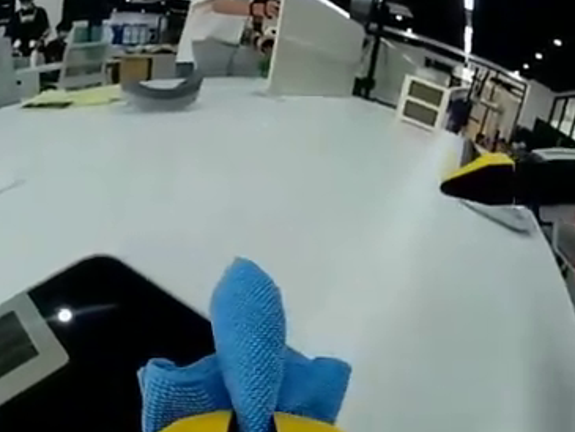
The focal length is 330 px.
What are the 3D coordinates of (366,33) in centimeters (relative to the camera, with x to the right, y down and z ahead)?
(47.5, -104.7, 167.2)

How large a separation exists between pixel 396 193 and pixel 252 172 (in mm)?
189

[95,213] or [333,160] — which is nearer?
[95,213]

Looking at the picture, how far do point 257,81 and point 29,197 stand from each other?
1278 mm

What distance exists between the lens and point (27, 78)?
2006mm

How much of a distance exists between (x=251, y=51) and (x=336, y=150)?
126.5cm

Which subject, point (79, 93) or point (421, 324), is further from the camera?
point (79, 93)

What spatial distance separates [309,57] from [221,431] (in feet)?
3.87

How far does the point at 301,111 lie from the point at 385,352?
74.1 cm

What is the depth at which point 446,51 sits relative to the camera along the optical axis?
5.31 m

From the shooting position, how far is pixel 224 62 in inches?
56.50

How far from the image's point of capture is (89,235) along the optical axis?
0.21m

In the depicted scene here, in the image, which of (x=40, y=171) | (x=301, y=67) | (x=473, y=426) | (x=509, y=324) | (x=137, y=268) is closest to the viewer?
(x=473, y=426)

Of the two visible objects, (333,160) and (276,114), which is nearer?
(333,160)

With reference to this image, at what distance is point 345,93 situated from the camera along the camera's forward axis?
146.6 centimetres

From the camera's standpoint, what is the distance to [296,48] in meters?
0.98

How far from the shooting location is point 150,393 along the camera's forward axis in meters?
0.10

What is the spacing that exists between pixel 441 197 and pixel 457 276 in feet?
0.73

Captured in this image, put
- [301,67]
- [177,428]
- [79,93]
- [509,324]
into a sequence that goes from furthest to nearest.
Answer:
1. [301,67]
2. [79,93]
3. [509,324]
4. [177,428]

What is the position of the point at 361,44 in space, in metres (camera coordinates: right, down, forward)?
(0.369, -0.815, 1.410)

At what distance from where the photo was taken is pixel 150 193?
0.945ft

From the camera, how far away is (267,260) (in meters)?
0.23

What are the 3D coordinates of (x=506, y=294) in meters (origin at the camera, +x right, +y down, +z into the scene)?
(0.219, 0.065, 0.271)
